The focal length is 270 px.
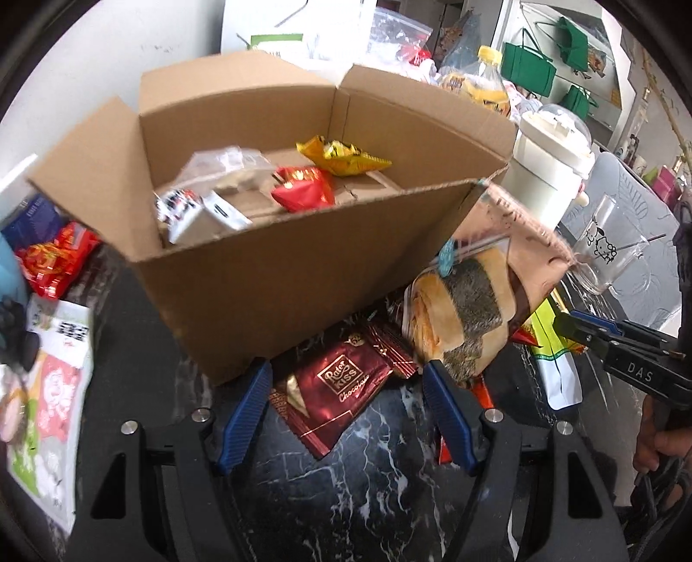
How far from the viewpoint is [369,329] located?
0.140 meters

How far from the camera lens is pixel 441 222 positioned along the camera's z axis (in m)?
0.130

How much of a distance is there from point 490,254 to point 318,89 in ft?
0.927

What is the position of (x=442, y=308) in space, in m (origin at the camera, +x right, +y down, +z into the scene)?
(0.046, 0.007, 0.118)

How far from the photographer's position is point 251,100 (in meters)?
0.215

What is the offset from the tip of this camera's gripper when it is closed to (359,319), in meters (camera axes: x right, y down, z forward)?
(0.009, -0.020, 0.019)

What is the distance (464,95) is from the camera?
213 mm

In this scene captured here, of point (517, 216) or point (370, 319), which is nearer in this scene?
point (517, 216)

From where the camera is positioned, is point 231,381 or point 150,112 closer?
point 231,381

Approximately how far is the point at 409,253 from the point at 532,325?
0.396 feet

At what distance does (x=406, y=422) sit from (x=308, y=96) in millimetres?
332

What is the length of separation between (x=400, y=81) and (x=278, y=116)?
0.463 feet

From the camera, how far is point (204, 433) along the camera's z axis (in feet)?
0.212

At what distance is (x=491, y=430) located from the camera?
65 mm

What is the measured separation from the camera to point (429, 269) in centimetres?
11.9

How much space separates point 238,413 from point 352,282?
74 mm

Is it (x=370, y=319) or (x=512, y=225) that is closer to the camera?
(x=512, y=225)

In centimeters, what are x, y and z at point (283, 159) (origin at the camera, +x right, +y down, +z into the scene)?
(-6.9, -15.1, 26.9)

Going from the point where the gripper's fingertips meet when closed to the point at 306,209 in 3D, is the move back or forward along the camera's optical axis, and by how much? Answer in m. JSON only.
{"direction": "forward", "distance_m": 0.063}

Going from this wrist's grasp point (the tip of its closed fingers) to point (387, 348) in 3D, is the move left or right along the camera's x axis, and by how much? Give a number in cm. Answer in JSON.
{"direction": "right", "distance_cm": 2.2}

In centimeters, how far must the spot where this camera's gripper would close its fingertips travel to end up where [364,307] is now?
3.9

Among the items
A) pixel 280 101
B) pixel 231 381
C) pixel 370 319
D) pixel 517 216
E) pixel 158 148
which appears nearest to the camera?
pixel 517 216

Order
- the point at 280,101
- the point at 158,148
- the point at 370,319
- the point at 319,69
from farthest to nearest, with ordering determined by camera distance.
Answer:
the point at 319,69 > the point at 280,101 > the point at 158,148 > the point at 370,319

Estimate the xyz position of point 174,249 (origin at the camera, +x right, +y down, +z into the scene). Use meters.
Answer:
(-0.041, -0.010, 0.054)

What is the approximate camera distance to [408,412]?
0.125m

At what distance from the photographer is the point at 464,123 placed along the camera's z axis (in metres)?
0.177

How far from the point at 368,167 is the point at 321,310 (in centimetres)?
18.1
